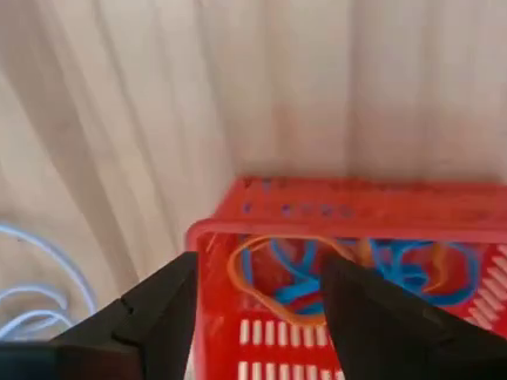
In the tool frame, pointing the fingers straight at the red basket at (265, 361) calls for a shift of 0.7 centimeters right and 9.0 centimeters down.
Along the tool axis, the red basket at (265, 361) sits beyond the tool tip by 5.7 centimeters.
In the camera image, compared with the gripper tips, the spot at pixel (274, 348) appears lower.
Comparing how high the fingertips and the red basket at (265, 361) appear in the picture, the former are higher.
